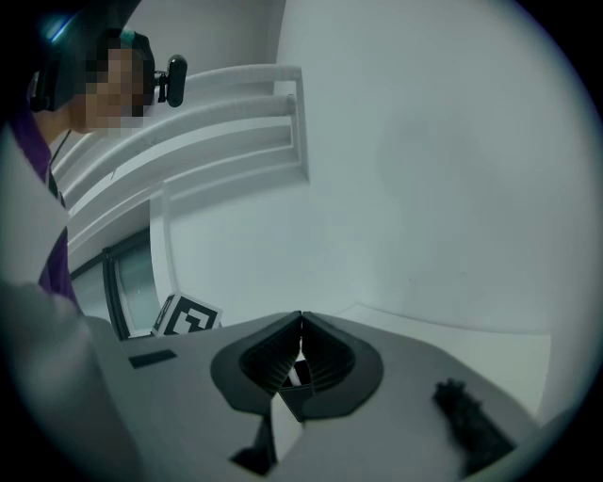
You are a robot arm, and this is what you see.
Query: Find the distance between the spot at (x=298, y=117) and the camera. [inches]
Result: 28.6 inches
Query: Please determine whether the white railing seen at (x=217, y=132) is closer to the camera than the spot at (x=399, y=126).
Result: no
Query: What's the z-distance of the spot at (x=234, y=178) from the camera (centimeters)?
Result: 81.0 centimeters
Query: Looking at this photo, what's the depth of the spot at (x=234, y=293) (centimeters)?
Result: 65.9 centimeters
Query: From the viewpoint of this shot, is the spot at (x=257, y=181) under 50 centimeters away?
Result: no
